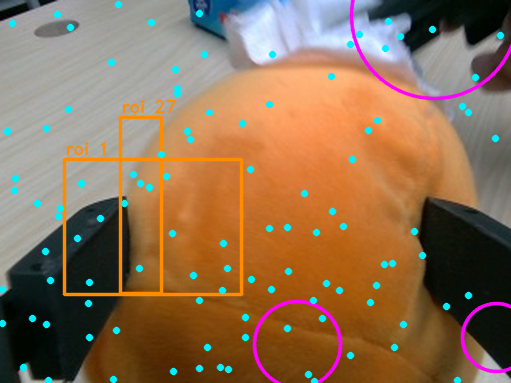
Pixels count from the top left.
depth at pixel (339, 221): 8.3 centimetres.
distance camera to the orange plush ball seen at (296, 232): 8.2 centimetres.
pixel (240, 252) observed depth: 8.1 centimetres.
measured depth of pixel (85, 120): 26.1 centimetres.
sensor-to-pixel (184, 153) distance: 9.4 centimetres.
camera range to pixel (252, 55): 12.8 centimetres.
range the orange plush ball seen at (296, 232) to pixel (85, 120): 23.7 centimetres.
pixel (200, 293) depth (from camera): 8.1 centimetres.
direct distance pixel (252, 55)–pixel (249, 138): 5.3 centimetres.
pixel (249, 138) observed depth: 9.0 centimetres.
